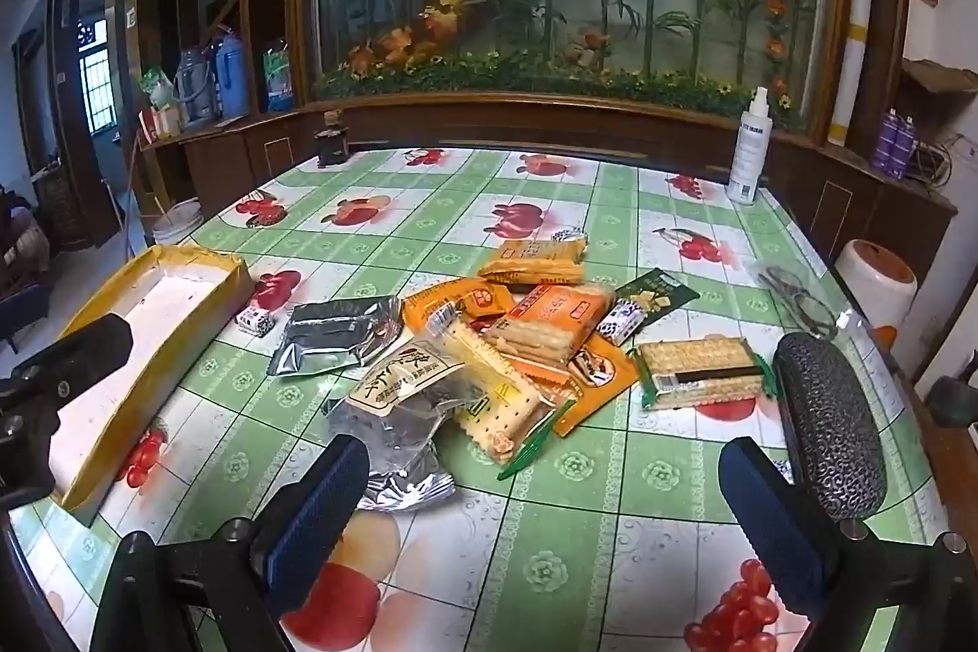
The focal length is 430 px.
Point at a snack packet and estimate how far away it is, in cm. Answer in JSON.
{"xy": [520, 260], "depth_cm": 32.9}
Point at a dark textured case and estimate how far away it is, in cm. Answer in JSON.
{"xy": [832, 435], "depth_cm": 19.9}
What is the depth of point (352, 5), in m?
1.06
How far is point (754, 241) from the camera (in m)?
0.46
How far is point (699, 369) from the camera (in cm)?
26.7
